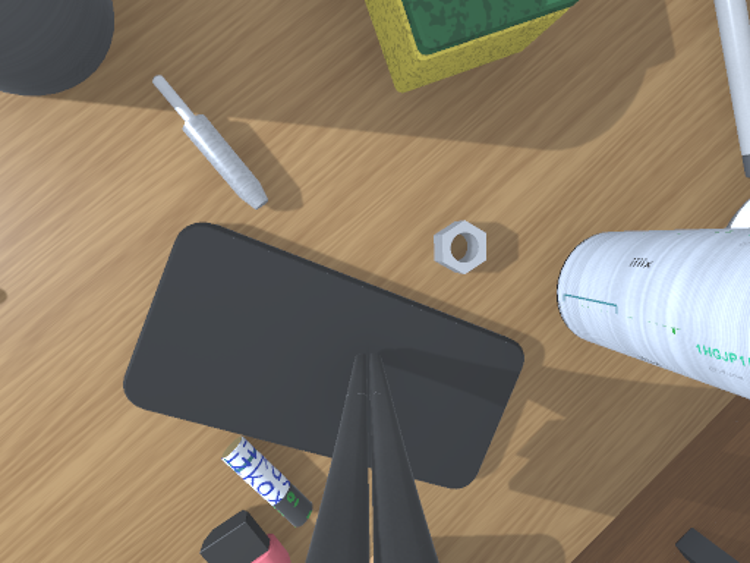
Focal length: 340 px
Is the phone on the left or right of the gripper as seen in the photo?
Left.
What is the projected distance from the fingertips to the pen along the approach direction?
Estimated 0.09 m.
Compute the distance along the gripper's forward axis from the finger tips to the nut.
Close to 0.03 m.
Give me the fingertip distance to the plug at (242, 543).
The fingertips are 0.09 m from the plug at (242, 543).
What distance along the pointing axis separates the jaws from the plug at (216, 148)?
0.03 m ahead.
